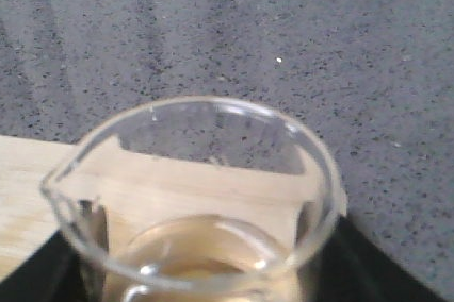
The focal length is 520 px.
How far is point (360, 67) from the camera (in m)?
0.277
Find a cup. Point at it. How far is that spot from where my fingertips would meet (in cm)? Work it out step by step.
Where the fingertips would meet: at (211, 242), depth ≈ 11.7 cm
Cup: at (198, 204), depth ≈ 14.1 cm
Forward = object depth − fingertip depth = 14.1 − 11.7 = 2.4 cm
Right of the fingertips ≈ -0.3 cm
Down from the fingertips ≈ -0.4 cm
Straight-line distance = √(forward² + right² + down²) = √(2.4² + (-0.3)² + (-0.4)²) = 2.5 cm
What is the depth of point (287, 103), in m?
0.251
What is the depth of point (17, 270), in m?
0.086
